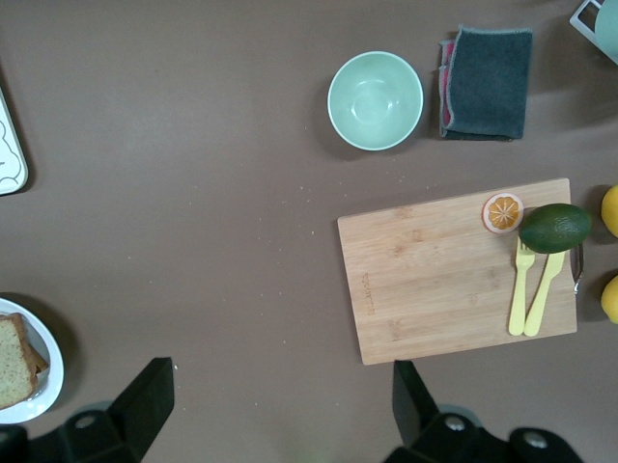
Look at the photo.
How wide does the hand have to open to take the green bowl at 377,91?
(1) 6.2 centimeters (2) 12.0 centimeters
2
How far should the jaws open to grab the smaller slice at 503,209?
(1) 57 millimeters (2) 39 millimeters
1
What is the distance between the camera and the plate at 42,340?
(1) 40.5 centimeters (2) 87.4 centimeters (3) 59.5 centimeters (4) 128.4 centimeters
3
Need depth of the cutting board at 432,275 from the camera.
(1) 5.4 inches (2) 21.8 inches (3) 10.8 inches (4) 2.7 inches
2
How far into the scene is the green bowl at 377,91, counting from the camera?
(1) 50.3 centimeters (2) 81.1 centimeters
1
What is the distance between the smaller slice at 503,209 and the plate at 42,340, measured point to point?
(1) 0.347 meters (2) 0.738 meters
2
